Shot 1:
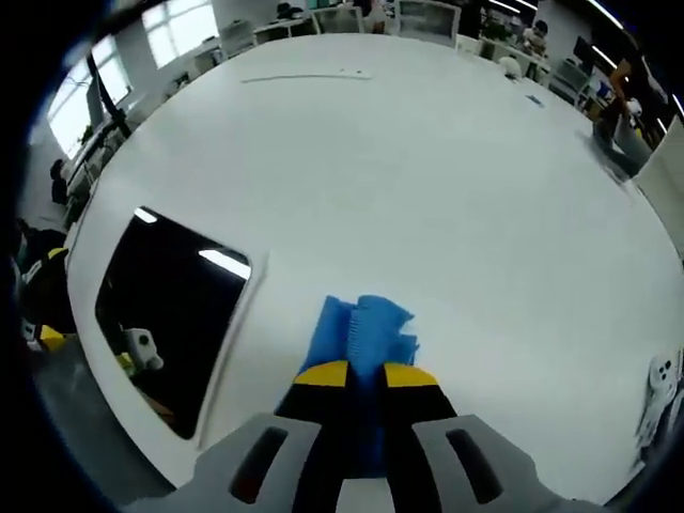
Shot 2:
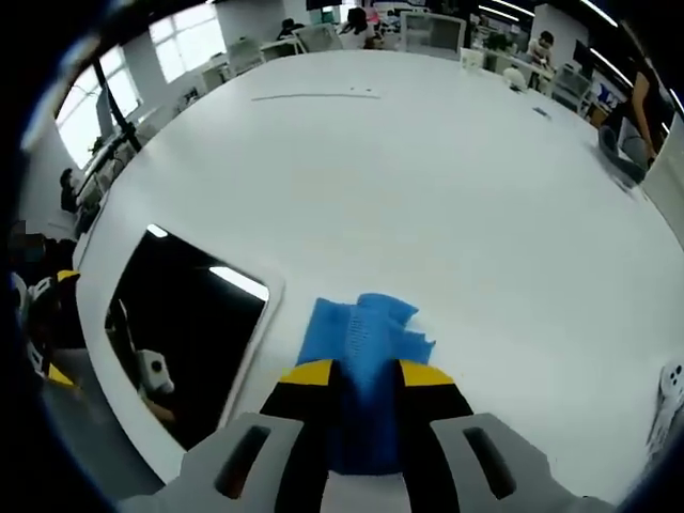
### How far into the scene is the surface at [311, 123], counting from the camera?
The surface at [311, 123] appears at a camera distance of 26.9 cm.

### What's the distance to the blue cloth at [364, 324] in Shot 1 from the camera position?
The distance between the lens and the blue cloth at [364, 324] in Shot 1 is 10.8 cm.

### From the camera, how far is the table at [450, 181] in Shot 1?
The depth of the table at [450, 181] in Shot 1 is 17.9 cm.

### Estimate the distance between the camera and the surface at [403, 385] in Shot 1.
Seen from the camera, the surface at [403, 385] in Shot 1 lies at a depth of 7.9 cm.

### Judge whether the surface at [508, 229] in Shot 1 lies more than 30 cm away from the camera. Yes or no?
No.

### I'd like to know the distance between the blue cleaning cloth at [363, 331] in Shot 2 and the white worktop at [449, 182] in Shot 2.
The 3D distance between the blue cleaning cloth at [363, 331] in Shot 2 and the white worktop at [449, 182] in Shot 2 comes to 16.7 cm.

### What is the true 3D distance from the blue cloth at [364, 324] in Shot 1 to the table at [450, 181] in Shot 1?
distance from the blue cloth at [364, 324] in Shot 1 to the table at [450, 181] in Shot 1 is roughly 14.8 cm

